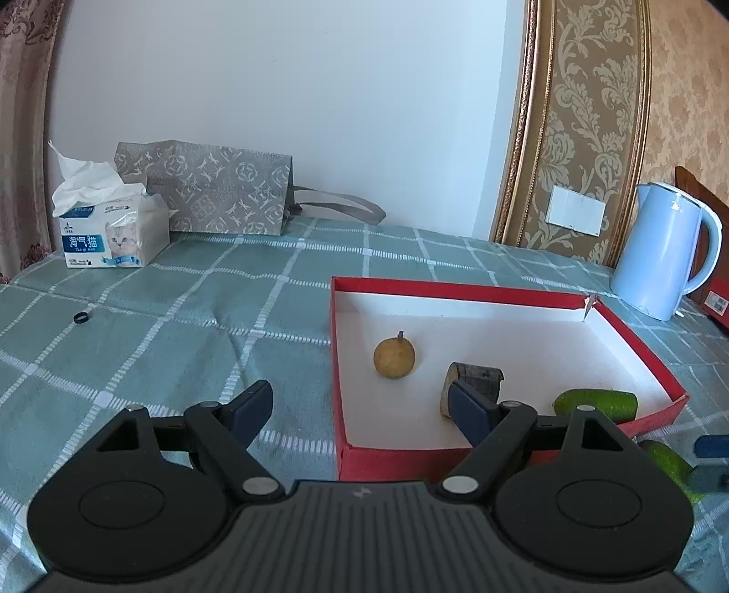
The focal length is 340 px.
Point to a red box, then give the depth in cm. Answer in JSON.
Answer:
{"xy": [456, 290], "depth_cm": 33.0}

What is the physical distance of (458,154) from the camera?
709 mm

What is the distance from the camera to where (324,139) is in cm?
69.1

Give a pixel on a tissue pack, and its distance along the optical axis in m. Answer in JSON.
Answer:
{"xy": [114, 233], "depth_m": 0.314}

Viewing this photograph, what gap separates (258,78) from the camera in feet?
2.018

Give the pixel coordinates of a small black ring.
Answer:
(82, 318)

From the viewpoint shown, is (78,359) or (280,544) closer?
(280,544)

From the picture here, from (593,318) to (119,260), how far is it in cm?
58.0

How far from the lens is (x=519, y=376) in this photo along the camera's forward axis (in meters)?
0.260

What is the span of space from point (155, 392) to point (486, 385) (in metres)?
0.216

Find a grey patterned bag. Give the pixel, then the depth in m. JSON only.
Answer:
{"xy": [205, 196], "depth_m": 0.435}

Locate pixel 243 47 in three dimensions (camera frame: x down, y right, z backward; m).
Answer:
(-0.580, -0.266, -0.576)

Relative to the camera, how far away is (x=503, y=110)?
2.041 ft

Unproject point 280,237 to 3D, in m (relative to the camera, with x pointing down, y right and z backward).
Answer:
(-0.096, -0.114, -0.475)

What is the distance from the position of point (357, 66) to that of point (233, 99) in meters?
0.289

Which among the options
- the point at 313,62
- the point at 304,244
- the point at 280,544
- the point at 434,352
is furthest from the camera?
the point at 313,62

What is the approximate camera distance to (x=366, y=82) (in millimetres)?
631

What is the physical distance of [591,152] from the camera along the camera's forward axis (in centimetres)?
60.9

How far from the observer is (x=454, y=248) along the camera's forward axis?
551 mm

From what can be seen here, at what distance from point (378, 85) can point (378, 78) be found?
0.058 ft

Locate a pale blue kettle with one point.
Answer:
(661, 256)

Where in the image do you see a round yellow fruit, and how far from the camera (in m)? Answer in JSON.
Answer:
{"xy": [394, 358], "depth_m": 0.234}

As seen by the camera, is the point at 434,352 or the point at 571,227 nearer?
the point at 434,352
